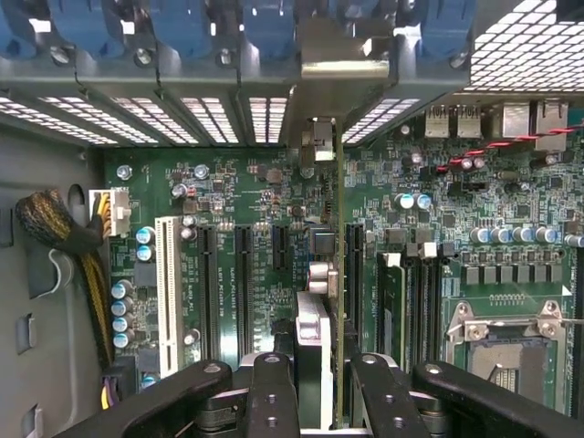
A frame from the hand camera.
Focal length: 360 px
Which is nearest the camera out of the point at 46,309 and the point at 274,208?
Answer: Comparing the point at 46,309 with the point at 274,208, the nearer to the camera is the point at 46,309.
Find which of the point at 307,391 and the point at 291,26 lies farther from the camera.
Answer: Of the point at 307,391 and the point at 291,26, the camera is farther from the point at 307,391.
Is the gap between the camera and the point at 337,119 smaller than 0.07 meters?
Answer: no
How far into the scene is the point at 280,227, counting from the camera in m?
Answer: The camera sees the point at 280,227 at a depth of 0.191 meters.
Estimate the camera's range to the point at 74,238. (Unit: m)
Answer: The depth of the point at 74,238 is 0.135 meters.
